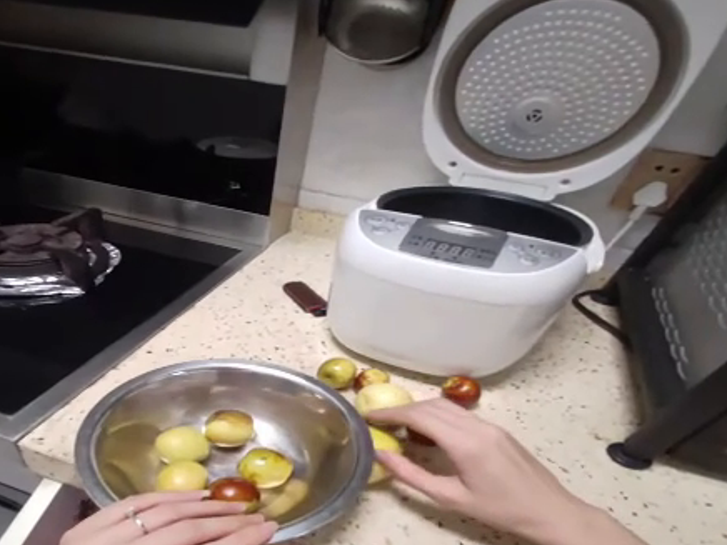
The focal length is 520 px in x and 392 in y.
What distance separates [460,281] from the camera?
1.407ft

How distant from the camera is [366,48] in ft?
2.076

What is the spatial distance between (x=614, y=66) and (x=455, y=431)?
48.5 cm

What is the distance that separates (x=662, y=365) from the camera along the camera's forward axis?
528 mm

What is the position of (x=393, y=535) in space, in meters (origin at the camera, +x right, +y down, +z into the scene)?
(0.023, 0.243, 0.334)

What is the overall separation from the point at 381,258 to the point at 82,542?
1.096 feet

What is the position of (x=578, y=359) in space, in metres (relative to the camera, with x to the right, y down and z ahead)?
(0.236, 0.134, 0.622)

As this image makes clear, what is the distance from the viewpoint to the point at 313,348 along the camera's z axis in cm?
54.6

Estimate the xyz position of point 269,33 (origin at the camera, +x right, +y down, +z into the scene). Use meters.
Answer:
(-0.106, -0.326, 0.623)

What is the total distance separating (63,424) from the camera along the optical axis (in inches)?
14.62

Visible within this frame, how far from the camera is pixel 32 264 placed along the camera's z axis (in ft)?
1.882

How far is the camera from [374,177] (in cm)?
82.9

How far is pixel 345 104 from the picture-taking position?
75.3cm

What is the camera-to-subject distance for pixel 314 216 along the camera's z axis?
84.7 centimetres

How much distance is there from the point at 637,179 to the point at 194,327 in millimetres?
561
